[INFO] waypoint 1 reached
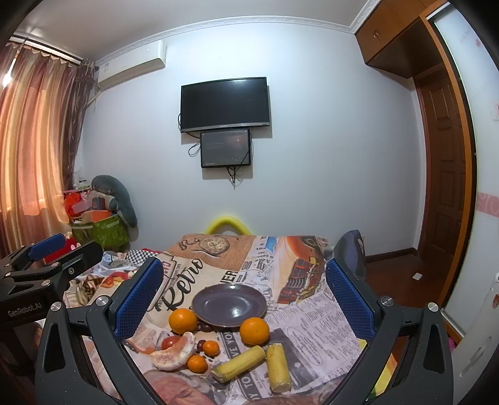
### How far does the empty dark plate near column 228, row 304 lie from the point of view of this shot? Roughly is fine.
467 mm

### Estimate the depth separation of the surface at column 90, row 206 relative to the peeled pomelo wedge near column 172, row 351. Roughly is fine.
1033 mm

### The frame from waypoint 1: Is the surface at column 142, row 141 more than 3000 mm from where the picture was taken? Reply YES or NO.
NO

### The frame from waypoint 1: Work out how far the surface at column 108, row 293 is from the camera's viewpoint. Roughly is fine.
433 mm

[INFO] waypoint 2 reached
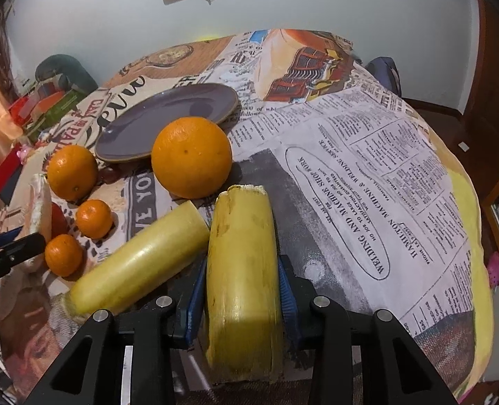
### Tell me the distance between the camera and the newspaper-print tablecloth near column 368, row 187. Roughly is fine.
148 mm

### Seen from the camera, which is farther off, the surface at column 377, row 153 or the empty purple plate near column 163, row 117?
The empty purple plate near column 163, row 117

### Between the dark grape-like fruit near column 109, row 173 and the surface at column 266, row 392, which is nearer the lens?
The surface at column 266, row 392

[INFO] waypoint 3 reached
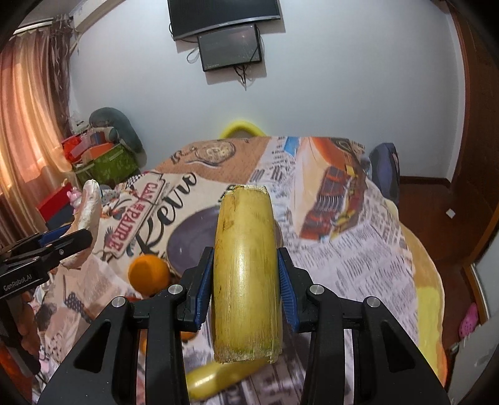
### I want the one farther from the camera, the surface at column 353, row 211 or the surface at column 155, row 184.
The surface at column 155, row 184

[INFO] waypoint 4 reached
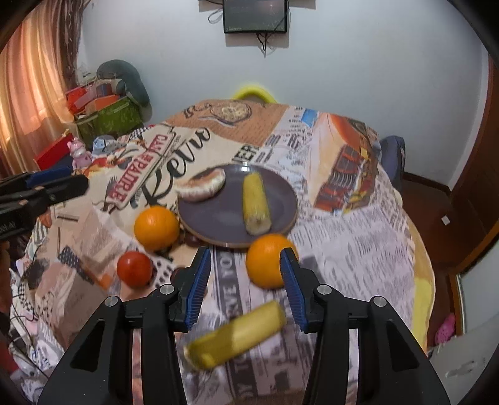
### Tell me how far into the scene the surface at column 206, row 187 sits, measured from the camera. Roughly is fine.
309 mm

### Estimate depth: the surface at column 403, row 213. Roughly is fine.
289 mm

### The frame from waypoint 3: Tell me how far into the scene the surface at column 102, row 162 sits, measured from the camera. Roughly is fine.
1160 mm

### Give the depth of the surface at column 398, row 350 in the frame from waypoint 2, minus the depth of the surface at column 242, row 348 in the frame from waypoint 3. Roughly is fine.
-20 mm

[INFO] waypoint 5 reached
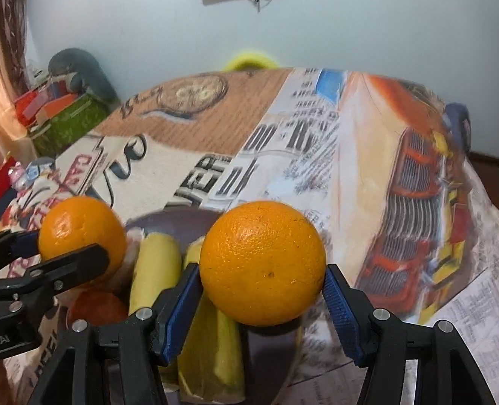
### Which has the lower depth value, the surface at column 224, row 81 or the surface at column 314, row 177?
The surface at column 314, row 177

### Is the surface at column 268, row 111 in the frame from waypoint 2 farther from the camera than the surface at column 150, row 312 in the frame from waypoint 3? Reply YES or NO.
YES

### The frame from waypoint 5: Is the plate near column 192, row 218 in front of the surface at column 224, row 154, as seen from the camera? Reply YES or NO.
YES

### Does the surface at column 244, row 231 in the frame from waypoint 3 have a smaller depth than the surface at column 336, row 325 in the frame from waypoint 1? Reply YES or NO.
YES

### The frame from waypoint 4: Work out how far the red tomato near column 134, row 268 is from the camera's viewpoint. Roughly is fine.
198 mm

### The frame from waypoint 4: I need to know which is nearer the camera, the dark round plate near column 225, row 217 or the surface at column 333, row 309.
The surface at column 333, row 309

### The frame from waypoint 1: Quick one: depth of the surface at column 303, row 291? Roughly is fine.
506 mm

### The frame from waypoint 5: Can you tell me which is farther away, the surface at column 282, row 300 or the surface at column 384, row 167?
The surface at column 384, row 167

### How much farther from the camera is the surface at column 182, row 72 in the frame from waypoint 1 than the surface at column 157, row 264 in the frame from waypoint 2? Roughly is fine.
1279 mm

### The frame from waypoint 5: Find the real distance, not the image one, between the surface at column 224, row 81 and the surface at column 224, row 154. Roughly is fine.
218 mm

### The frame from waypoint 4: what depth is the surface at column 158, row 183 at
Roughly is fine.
355 mm

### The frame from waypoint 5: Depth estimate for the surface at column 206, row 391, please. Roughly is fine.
85 mm

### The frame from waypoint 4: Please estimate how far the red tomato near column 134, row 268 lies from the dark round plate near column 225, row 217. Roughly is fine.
152 mm

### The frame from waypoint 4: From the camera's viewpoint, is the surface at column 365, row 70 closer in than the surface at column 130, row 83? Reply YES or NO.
YES

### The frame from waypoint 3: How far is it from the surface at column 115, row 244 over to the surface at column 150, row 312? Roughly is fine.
372 mm

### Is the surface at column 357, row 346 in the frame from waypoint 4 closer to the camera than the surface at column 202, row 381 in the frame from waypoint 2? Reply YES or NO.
NO

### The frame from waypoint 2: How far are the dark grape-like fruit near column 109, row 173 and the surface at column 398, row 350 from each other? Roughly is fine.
269 mm

